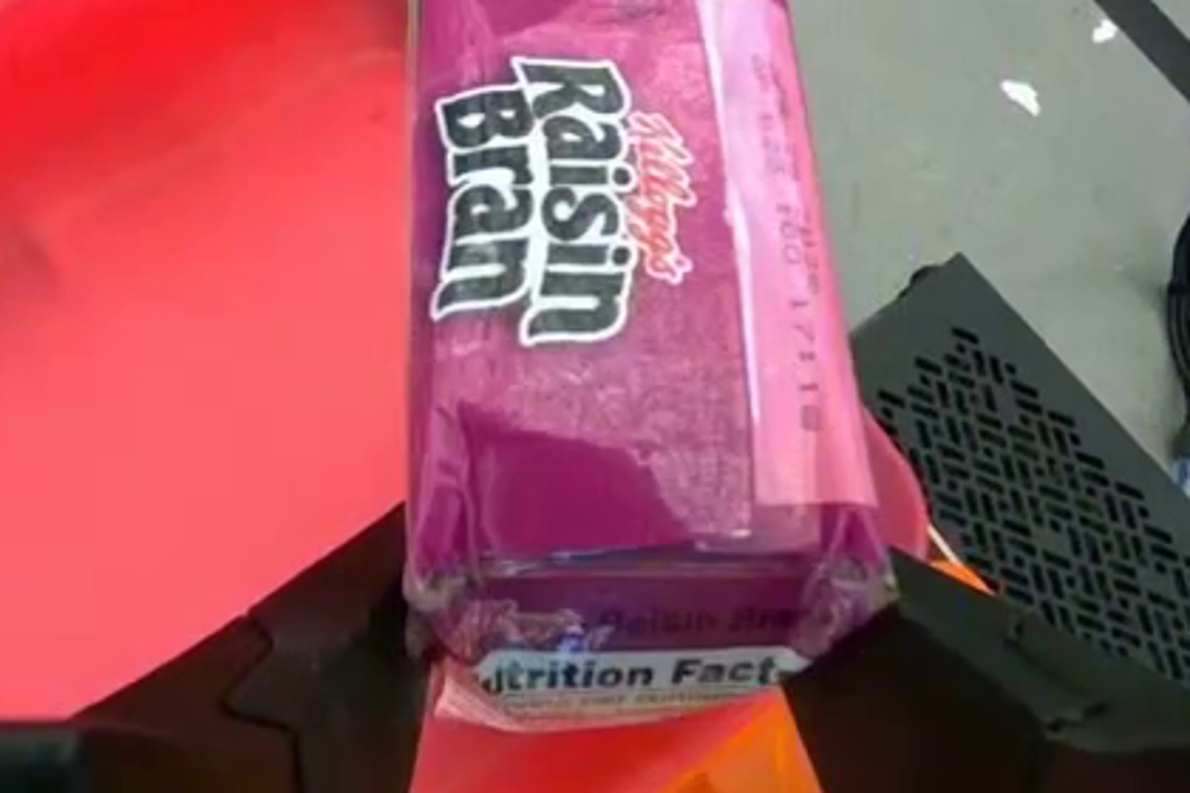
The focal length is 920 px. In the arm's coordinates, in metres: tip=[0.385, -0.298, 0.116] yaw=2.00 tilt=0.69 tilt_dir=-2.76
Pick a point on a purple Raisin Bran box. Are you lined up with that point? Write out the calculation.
Purple Raisin Bran box: at (602, 290)
Where the gripper would land, going straight down: (595, 537)
Error right in the picture: about -0.004 m
Error up in the picture: about 0.016 m
Picture right, in the arm's axes = (cos(yaw), sin(yaw)) = (cos(2.00), sin(2.00)) = (-0.416, 0.909)
Picture up, in the arm's axes = (-sin(yaw), cos(yaw)) = (-0.909, -0.416)
Move = error right * picture right + error up * picture up = -0.004 * (-0.416, 0.909) + 0.016 * (-0.909, -0.416) = (-0.013, -0.010) m
Target = tip + move = (0.385, -0.298) + (-0.013, -0.010) = (0.372, -0.308) m
Length of the move = sqrt((-0.013)^2 + (-0.010)^2) = 0.016 m
Lined up (within 0.02 m)? 0.016 < 0.02, so yes
